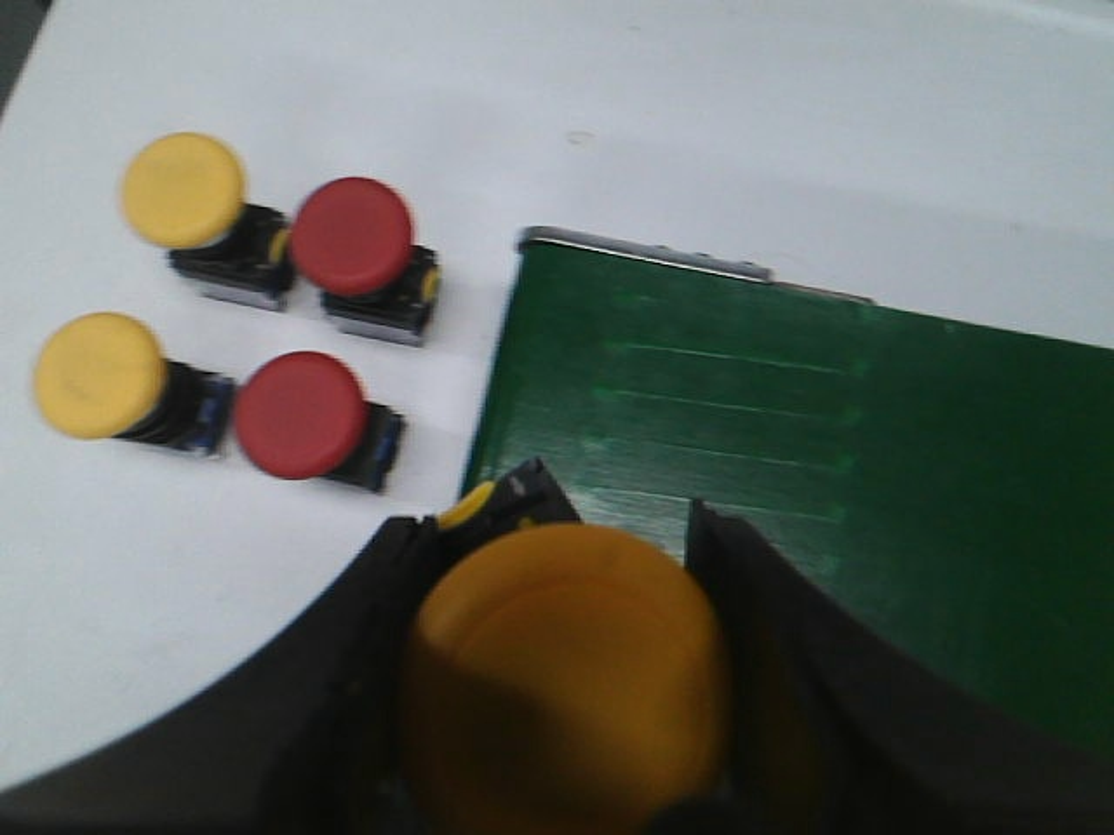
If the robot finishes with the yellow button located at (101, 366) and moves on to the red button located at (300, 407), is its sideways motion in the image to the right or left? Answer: right
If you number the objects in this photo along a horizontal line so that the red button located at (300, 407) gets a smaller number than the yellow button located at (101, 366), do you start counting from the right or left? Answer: right
